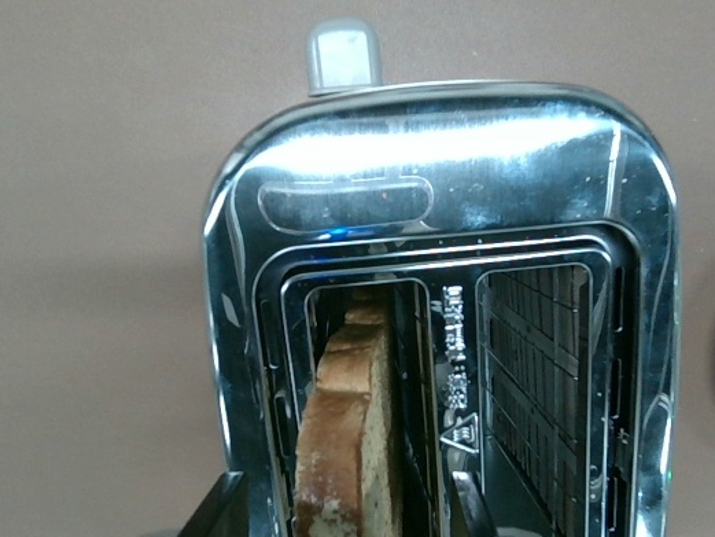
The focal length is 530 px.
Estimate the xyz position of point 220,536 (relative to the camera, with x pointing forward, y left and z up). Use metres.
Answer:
(0.130, 0.034, -0.066)

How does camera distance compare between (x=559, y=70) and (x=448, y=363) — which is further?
(x=559, y=70)

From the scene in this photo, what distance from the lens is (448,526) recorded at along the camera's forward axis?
175 mm

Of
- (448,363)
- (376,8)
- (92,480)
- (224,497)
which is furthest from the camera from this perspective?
(92,480)

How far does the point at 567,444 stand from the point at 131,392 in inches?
10.99

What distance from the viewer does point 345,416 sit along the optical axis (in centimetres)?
14.1

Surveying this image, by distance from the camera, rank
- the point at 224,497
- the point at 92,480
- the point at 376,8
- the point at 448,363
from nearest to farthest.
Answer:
the point at 224,497, the point at 448,363, the point at 376,8, the point at 92,480

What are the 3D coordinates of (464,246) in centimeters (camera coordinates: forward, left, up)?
(15.6, -3.2, 0.6)

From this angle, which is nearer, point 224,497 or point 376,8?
point 224,497

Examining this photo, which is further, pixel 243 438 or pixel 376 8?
pixel 376 8

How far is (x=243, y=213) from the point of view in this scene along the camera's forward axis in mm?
153

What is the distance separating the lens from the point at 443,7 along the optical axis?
318mm

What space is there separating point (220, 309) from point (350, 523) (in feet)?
0.234

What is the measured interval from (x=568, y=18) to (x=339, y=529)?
0.319 meters

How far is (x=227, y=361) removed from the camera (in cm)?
16.1

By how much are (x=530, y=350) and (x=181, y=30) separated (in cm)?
26.0

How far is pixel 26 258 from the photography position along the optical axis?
33.3 centimetres

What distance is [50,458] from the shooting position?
1.174 feet

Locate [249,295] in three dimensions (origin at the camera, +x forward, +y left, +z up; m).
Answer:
(0.158, 0.032, -0.008)

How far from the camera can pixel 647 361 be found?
167mm

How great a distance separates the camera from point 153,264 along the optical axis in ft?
1.106

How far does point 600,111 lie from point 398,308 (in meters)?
0.088

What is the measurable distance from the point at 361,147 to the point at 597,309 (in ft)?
0.294
